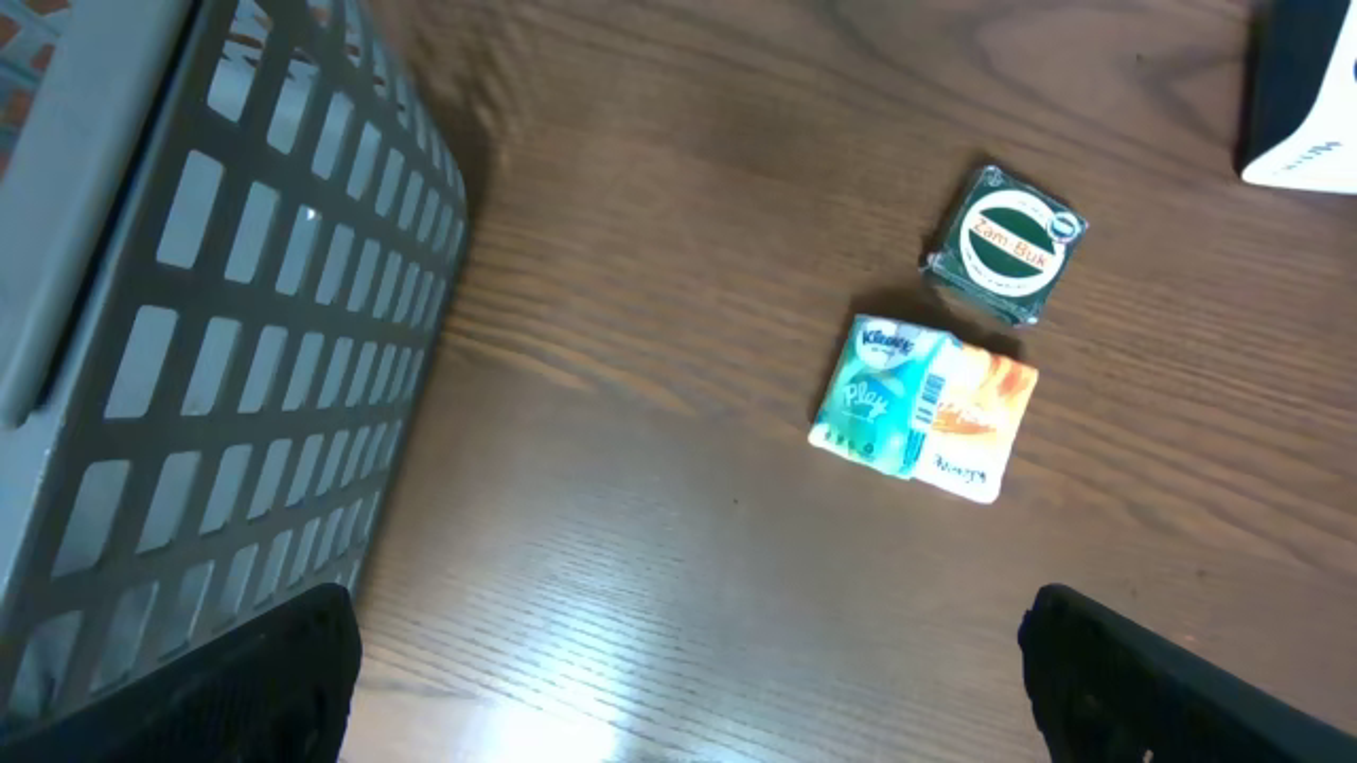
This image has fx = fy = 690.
depth check: moving the grey basket at column 219, row 318 to the dark green round-labelled Zam-Buk tin at column 1014, row 232, does it go closer to the camera or farther from it? Answer: farther
With fingers that open to 5 in, is the dark green round-labelled Zam-Buk tin at column 1014, row 232 narrow enough for the gripper to close around it? Answer yes or no. Answer: yes
If the robot picked up the grey basket at column 219, row 318, would it need to carry it left or right to reach the dark green round-labelled Zam-Buk tin at column 1014, row 232? Answer: right
